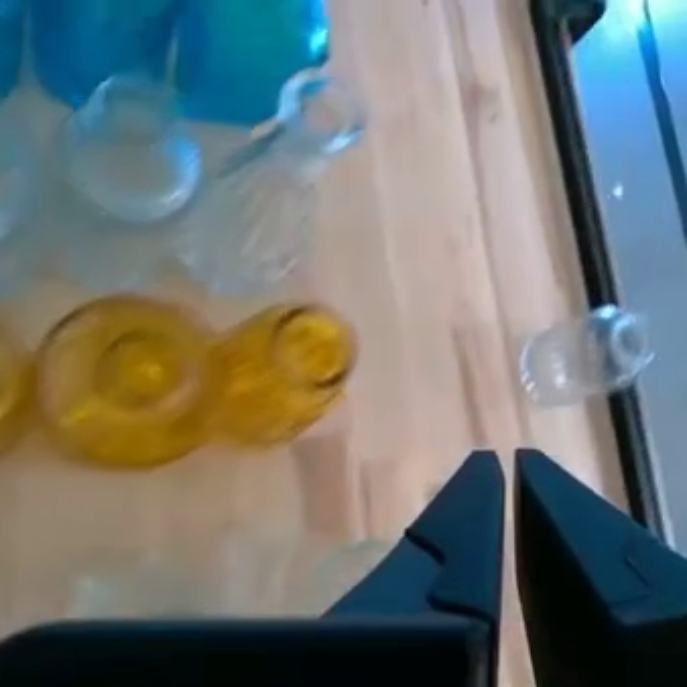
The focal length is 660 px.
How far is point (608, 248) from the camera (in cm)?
57.6
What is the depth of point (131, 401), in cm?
24.7
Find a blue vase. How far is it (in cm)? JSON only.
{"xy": [248, 39], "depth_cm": 31.4}
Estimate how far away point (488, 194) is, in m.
0.543
